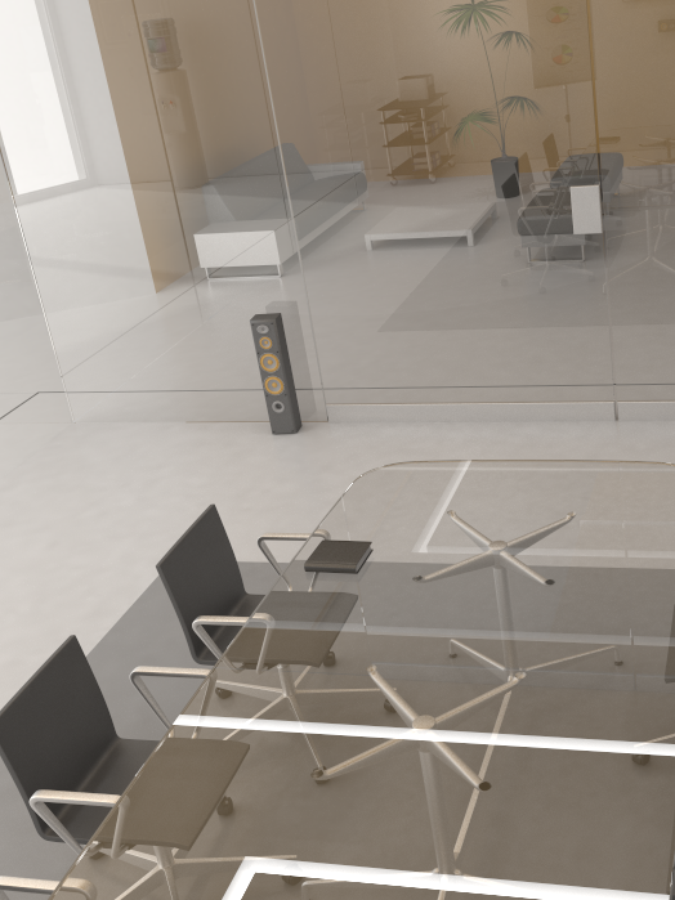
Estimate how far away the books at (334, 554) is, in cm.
378.1
